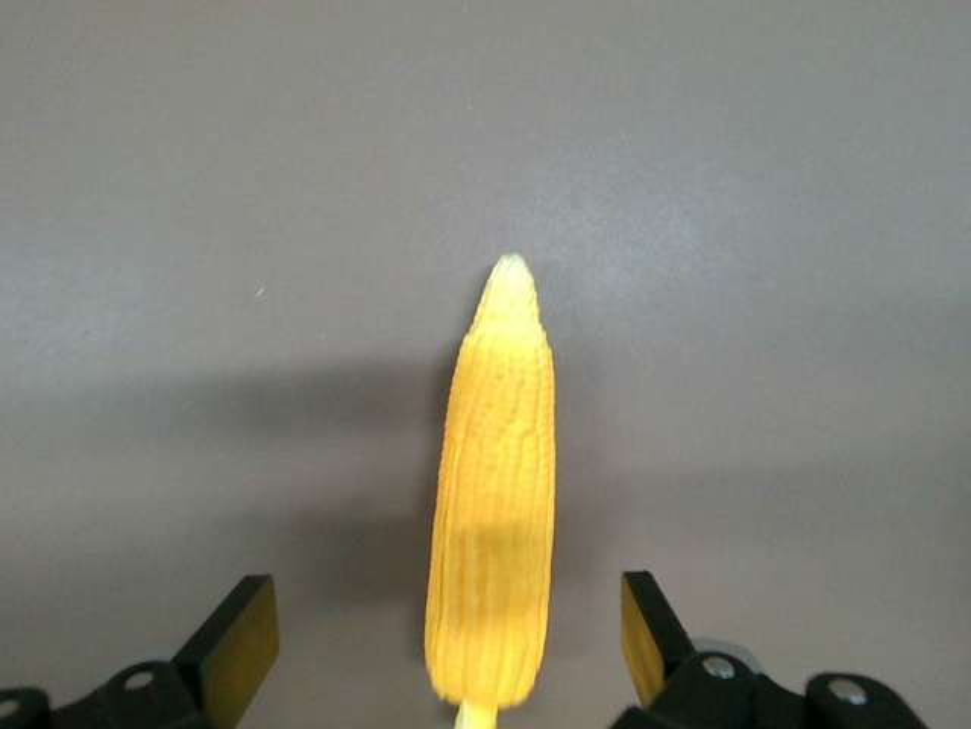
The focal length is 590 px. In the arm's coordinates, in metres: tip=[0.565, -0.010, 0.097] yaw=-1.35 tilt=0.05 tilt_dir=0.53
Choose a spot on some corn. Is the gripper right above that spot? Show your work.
Corn: at (495, 517)
Where the gripper would land: (461, 517)
Error right in the picture ~ 0.013 m
Error up in the picture ~ 0.001 m
Picture right, in the arm's axes = (cos(yaw), sin(yaw)) = (cos(-1.35), sin(-1.35)) = (0.219, -0.976)
Picture up, in the arm's axes = (-sin(yaw), cos(yaw)) = (0.976, 0.219)
Move = error right * picture right + error up * picture up = 0.013 * (0.219, -0.976) + 0.001 * (0.976, 0.219) = (0.004, -0.012) m
New position = tip + move = (0.565, -0.010) + (0.004, -0.012) = (0.569, -0.022) m
Length of the move = sqrt(0.004**2 + (-0.012)**2) = 0.013 m
Lined up (within 0.02 m)? 0.013 < 0.02, so yes
